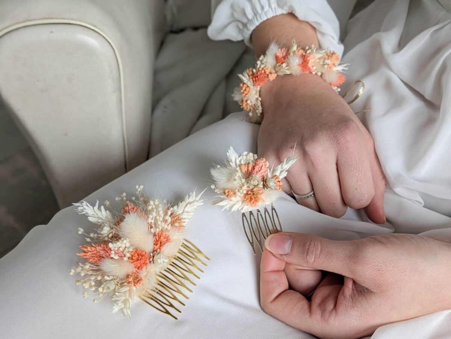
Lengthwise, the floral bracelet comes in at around 3.6 in.
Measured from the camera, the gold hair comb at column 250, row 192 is 14.7 in away.
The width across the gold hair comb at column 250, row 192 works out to 2.6 in.
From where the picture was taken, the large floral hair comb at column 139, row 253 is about 14.1 in away.
